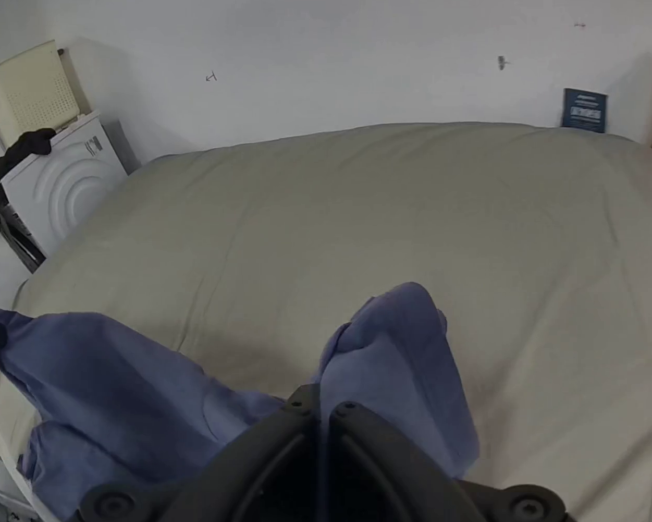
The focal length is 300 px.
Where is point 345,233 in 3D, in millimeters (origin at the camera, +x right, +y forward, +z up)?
(31, 476, 45)

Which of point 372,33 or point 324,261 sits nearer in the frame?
point 324,261

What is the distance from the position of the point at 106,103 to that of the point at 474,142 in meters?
1.58

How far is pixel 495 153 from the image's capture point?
0.59 meters

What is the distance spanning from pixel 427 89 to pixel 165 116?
1.05m

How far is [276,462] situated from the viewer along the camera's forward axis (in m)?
0.06

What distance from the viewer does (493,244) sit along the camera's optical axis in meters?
0.39

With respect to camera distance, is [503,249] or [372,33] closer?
[503,249]

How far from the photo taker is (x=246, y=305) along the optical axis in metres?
0.41

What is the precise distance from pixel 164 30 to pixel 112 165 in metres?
0.65

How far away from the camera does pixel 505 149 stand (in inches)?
23.32

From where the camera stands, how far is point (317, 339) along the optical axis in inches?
13.61

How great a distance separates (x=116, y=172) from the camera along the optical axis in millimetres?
1121

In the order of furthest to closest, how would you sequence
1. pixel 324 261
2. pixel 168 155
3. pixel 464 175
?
1. pixel 168 155
2. pixel 464 175
3. pixel 324 261

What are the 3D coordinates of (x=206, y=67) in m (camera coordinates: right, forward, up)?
(-0.441, 0.880, 0.711)

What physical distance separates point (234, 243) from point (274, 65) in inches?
27.36

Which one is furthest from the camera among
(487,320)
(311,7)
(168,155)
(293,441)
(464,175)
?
(168,155)

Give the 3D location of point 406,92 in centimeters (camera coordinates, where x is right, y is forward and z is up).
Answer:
(25.1, 81.0, 52.7)

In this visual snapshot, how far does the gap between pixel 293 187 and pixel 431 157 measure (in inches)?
12.54

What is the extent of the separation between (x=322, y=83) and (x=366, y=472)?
1011 millimetres

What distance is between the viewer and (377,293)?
375 millimetres

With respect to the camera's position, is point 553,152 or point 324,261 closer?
point 324,261

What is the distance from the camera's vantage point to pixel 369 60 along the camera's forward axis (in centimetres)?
76.6
